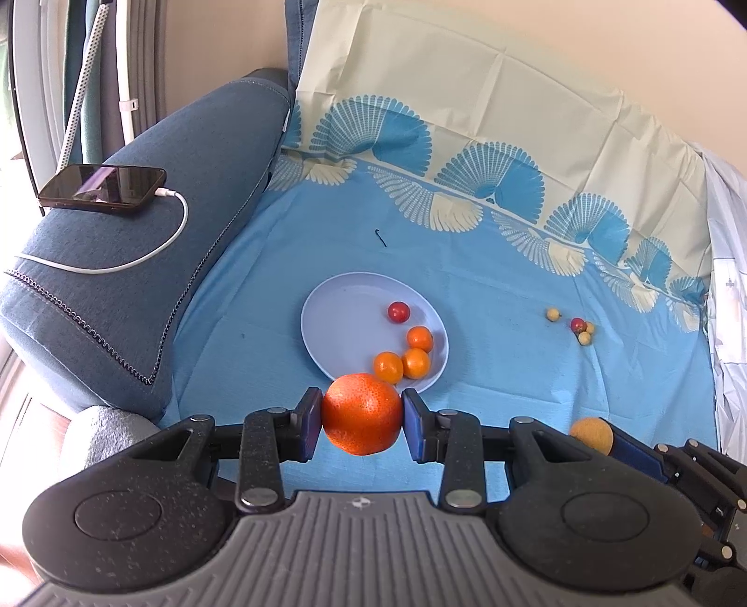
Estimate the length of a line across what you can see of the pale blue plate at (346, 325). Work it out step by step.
Real span ≈ 19.6 cm
Opposite edges: (301, 316), (448, 343)
Span in the image = sqrt((448 - 301)^2 + (343 - 316)^2) = 149 px
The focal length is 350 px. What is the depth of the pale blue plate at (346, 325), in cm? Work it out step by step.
Distance from the camera = focal length * real span / span in the image = 350 * 19.6 / 149 = 46.0 cm
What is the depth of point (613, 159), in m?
0.62
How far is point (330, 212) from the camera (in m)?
0.60
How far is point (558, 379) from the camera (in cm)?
48.5
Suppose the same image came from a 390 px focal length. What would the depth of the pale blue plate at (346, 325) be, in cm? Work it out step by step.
Distance from the camera = focal length * real span / span in the image = 390 * 19.6 / 149 = 51.3 cm
